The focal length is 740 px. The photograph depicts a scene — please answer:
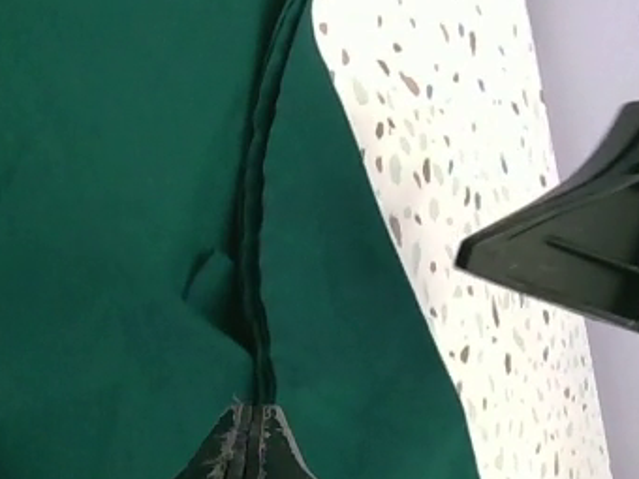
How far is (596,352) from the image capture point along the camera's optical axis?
0.86m

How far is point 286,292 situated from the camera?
310mm

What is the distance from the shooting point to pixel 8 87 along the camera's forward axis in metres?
0.23

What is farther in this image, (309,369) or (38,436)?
(309,369)

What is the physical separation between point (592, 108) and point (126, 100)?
675mm

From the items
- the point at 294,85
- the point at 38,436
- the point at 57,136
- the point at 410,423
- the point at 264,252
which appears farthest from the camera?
the point at 294,85

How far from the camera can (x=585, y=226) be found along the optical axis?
305mm

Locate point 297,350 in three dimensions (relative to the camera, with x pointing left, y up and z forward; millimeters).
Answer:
(9, -46, 300)

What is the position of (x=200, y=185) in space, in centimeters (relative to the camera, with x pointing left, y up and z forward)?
(5.0, 2.2, 30.6)

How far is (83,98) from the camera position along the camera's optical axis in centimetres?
25.9

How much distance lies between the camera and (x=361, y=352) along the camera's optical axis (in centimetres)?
33.2

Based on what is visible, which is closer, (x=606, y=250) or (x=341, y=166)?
(x=606, y=250)

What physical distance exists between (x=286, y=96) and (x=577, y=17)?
59.0 cm

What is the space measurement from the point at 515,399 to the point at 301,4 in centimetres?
38.2

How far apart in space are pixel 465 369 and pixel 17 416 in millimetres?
384

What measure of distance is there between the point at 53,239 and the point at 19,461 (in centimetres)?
7.5

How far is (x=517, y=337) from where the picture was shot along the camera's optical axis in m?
0.63

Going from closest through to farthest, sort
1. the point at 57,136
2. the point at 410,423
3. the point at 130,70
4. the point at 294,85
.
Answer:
1. the point at 57,136
2. the point at 130,70
3. the point at 410,423
4. the point at 294,85

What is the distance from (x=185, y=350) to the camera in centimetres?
25.0

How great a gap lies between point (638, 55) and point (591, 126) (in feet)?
0.28

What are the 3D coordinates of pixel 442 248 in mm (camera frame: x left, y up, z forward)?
(-86, -7, 521)

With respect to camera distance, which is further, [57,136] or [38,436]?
[57,136]

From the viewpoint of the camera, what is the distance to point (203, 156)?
311 mm
